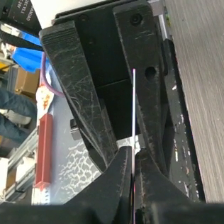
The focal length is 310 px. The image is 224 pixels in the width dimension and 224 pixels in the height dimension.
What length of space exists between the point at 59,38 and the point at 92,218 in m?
0.151

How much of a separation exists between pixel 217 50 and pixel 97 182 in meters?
0.376

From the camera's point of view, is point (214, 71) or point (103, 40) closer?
point (103, 40)

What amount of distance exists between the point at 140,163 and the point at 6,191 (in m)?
0.983

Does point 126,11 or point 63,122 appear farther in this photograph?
point 63,122

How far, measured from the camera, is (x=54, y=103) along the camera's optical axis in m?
0.914

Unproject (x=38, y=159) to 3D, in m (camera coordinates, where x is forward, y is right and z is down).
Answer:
(0.829, -0.192, 0.125)

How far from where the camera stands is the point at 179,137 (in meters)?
0.445

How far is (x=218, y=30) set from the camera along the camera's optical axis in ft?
1.413

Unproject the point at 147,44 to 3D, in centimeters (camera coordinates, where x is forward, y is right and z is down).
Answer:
(17.9, 2.1, -3.9)

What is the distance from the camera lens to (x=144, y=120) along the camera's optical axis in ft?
0.579

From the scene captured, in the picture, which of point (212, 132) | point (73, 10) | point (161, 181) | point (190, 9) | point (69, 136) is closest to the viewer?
point (161, 181)

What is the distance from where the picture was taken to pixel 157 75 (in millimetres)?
181

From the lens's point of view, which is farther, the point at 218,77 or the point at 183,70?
the point at 183,70

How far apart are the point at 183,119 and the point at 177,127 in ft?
0.052

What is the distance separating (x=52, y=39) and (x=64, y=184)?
0.589 metres

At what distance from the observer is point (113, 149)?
17.5 centimetres

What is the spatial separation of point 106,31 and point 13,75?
13.491 ft

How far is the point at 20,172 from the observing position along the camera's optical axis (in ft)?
3.186

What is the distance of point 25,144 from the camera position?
3.268 feet

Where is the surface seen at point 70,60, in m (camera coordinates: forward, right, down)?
(0.181, -0.024, -0.030)

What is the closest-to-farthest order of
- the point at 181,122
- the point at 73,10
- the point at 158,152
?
the point at 158,152
the point at 73,10
the point at 181,122

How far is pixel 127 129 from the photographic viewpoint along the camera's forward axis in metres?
0.206
